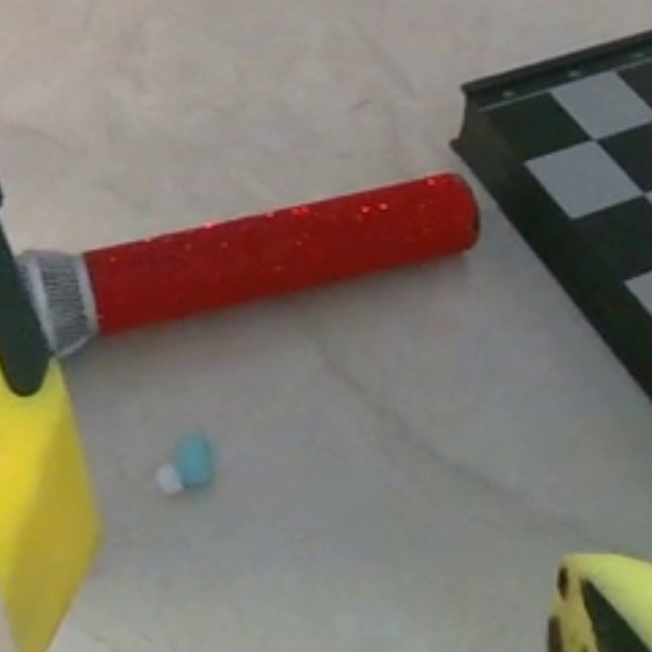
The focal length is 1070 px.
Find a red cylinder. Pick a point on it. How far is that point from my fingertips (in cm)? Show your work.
Where the fingertips would meet: pixel (240, 612), depth ≈ 9.3 cm
Red cylinder: pixel (156, 281), depth ≈ 47.2 cm
Ahead = object depth − fingertip depth = 47.2 − 9.3 = 37.9 cm
Right of the fingertips ≈ -3.1 cm
Down from the fingertips ≈ -0.4 cm
Total distance = √(ahead² + right² + down²) = √(37.9² + (-3.1)² + (-0.4)²) = 38.0 cm
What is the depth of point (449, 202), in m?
0.501
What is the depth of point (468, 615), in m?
0.405
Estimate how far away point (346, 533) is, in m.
0.428
